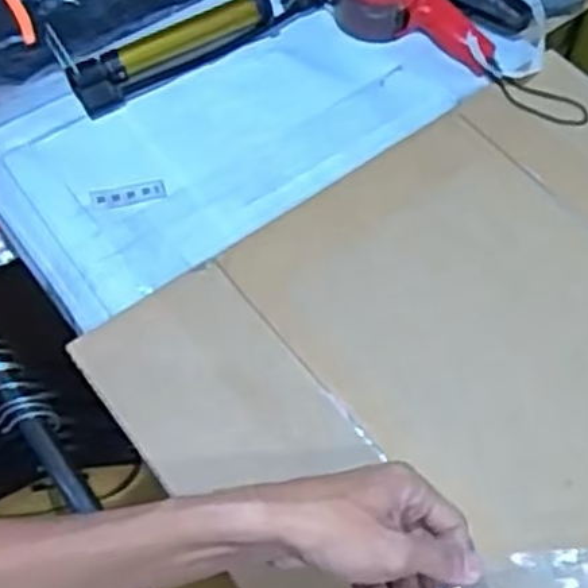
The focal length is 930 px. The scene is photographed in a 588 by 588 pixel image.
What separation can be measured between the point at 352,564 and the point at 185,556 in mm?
92

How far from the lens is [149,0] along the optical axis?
0.903 metres

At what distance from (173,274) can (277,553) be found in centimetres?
25.4

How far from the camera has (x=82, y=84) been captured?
0.787m

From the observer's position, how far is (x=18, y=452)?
2.937 feet

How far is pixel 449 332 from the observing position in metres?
0.661

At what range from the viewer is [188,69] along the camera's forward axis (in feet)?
2.682

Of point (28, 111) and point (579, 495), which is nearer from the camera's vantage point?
point (579, 495)

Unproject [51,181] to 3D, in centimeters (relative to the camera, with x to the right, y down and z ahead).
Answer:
(-19.6, -9.2, 75.8)

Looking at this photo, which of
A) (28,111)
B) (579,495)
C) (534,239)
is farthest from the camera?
(28,111)

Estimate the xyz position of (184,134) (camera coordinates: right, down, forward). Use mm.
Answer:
(-93, -136, 787)

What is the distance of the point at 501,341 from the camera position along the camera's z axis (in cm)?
65.7

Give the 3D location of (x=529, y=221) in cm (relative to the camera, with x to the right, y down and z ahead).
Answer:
(18.3, -5.6, 71.8)

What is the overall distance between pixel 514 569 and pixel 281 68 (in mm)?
472

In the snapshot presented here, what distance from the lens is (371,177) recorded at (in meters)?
0.758

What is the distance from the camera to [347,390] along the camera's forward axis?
656 millimetres

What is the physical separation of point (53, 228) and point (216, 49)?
0.724ft

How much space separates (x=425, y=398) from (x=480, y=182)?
196mm

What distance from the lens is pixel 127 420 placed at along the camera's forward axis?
2.123ft

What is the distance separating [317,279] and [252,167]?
13.7 centimetres

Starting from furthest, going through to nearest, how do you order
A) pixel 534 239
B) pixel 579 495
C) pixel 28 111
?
pixel 28 111 > pixel 534 239 > pixel 579 495

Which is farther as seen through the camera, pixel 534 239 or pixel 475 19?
pixel 475 19

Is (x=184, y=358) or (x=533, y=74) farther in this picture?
(x=533, y=74)
